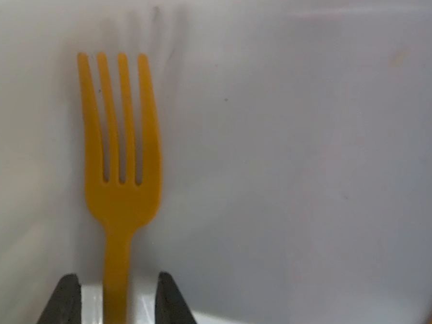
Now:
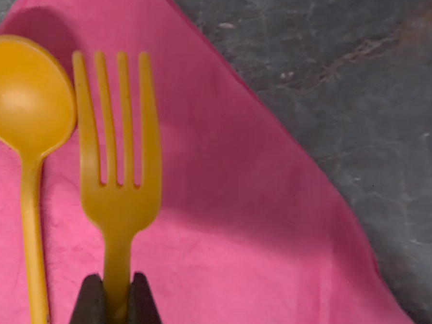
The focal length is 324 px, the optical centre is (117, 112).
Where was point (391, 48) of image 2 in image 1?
out of view
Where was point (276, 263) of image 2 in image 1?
out of view
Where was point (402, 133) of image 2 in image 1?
out of view
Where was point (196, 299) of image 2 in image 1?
out of view
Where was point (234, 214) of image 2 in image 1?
out of view
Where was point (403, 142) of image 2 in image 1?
out of view
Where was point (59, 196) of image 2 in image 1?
out of view
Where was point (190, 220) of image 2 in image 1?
out of view
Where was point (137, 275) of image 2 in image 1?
on the gripper
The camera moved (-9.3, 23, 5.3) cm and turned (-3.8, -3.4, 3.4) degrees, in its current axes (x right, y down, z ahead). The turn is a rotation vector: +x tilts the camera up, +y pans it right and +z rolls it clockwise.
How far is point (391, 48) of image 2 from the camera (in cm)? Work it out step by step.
Match in image 1: out of view, so can't triangulate
Depth ~ 9.6 cm
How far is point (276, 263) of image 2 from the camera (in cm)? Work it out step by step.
Match in image 1: out of view, so can't triangulate
Depth ~ 11.4 cm
